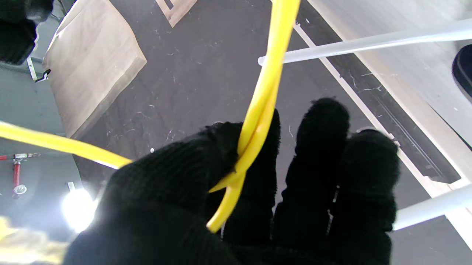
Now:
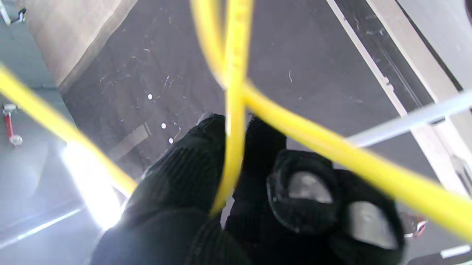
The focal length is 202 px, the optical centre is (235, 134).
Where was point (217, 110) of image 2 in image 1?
hidden
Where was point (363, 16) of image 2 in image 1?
[358, 73]
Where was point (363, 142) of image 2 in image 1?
hidden
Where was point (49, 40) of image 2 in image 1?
[65, 97]
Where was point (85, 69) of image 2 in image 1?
[94, 123]
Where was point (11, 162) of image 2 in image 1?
[13, 212]
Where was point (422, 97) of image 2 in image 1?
[433, 153]
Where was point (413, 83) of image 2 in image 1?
[421, 138]
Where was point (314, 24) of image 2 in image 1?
[310, 82]
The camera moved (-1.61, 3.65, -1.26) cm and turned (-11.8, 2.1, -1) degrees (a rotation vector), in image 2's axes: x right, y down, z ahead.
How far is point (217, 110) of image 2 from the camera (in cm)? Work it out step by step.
Same point in image 1: hidden, so can't triangulate
Estimated depth ≈ 59.0 cm
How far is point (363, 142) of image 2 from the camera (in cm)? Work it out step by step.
Same point in image 1: hidden, so can't triangulate
Estimated depth ≈ 45.1 cm
